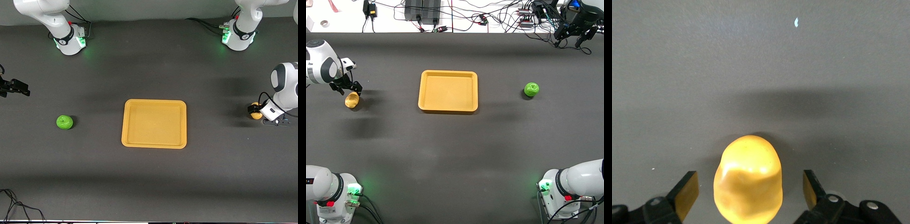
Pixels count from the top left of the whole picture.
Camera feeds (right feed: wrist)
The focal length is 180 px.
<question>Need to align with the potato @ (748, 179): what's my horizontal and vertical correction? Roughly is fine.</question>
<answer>Adjust 1 millimeter left and 10 millimeters up.</answer>
